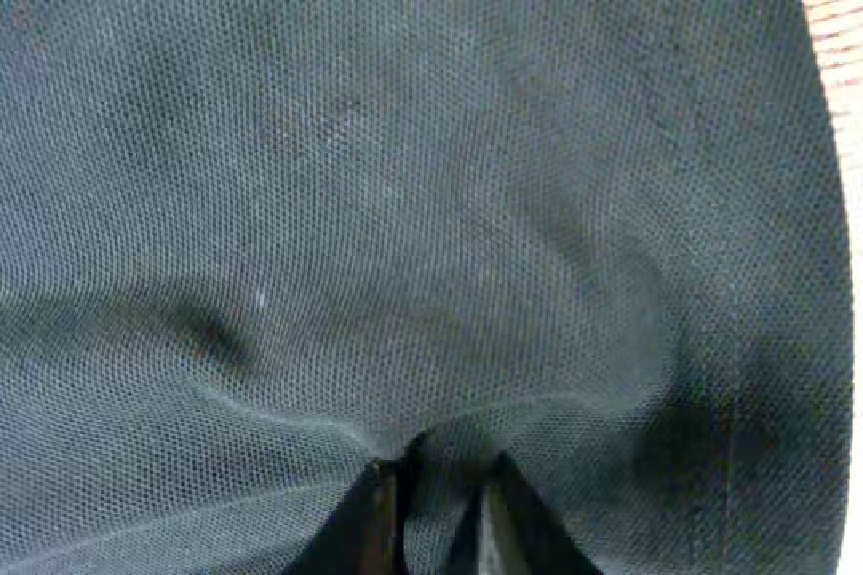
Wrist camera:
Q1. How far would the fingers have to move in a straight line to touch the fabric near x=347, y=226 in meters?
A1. 0.049

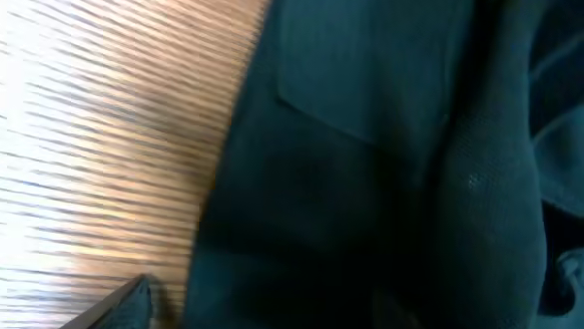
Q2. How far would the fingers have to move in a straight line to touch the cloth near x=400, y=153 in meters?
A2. 0.073

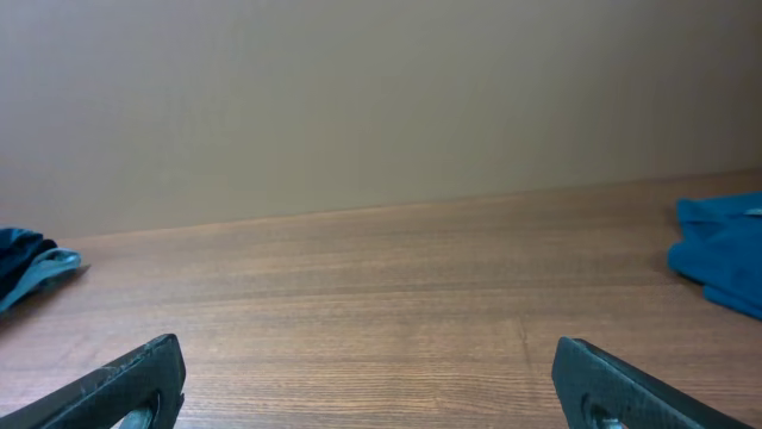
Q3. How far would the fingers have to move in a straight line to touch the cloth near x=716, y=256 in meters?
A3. 0.404

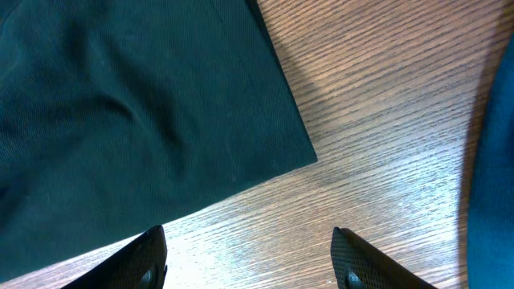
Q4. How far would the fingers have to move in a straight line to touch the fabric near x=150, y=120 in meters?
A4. 0.094

